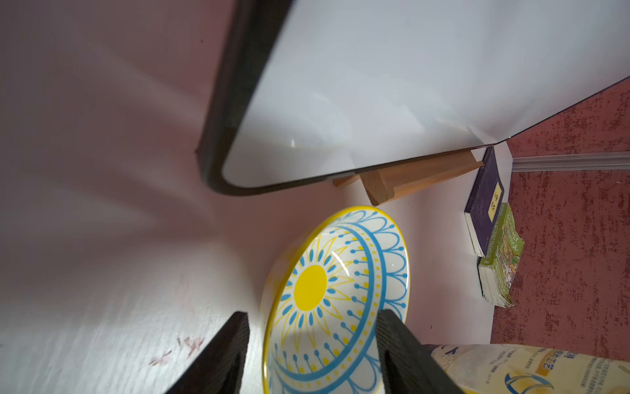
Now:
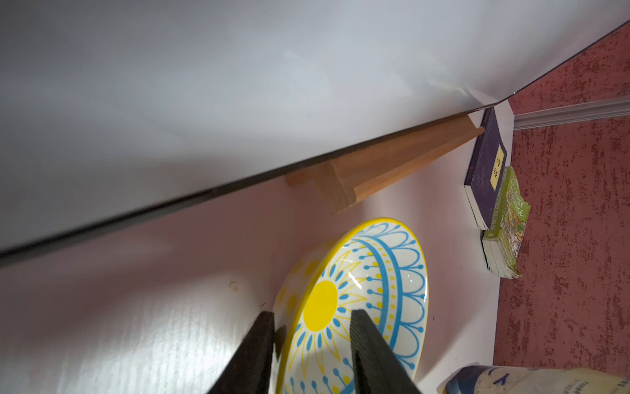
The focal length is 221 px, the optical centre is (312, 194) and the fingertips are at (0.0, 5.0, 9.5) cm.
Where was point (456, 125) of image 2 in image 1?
[459, 158]
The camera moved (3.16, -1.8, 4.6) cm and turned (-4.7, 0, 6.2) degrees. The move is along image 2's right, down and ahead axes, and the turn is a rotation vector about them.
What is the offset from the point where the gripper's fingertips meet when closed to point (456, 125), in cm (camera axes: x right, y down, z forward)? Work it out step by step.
Same point in image 1: (459, 158)
Lens distortion: small
Without the rotation = (459, 158) rotated by (4.7, 0, -6.2) degrees = (456, 123)
Disparity in y = 123 - 125 = -2 px, too small to triangulate
Depth by eye ≈ 18.2 cm
Right of the camera ≈ 11.8 cm
Down from the camera ≈ -5.4 cm
From the fingertips = (right, down, depth) - fingertips = (11.8, -5.4, 18.2) - (0.0, 5.0, 9.5) = (11.8, -10.4, 8.7) cm
Would closing now pinch that exact spot? no
